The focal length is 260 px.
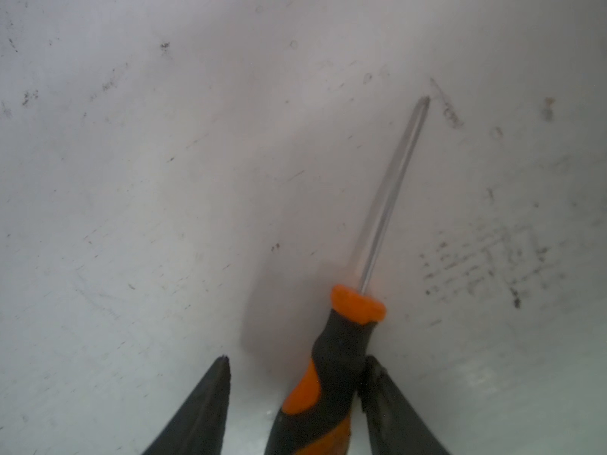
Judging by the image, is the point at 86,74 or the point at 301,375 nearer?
the point at 301,375

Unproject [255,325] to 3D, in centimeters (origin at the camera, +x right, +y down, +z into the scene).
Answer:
(-2.0, 3.8, 10.6)

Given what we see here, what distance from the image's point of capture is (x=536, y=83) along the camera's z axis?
9.3cm

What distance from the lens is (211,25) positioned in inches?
4.57

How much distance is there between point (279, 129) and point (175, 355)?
0.10 meters

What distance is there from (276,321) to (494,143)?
0.10 meters

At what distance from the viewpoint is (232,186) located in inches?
4.32

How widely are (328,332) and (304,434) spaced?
0.098 feet

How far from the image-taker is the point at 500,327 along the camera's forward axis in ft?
0.30

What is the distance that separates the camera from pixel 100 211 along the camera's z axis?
12.0cm

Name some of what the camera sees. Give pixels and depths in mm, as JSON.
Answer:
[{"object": "screwdriver", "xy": [342, 354], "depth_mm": 87}]

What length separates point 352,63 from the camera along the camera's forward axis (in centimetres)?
10.4

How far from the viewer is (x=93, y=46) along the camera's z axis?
0.417 feet

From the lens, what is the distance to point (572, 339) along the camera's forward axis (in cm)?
8.8

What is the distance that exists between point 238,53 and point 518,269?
0.14 meters

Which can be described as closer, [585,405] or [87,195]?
[585,405]

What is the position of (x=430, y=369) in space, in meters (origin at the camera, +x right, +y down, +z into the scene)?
(0.046, 0.049, 0.095)

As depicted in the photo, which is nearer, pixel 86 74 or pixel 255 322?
pixel 255 322
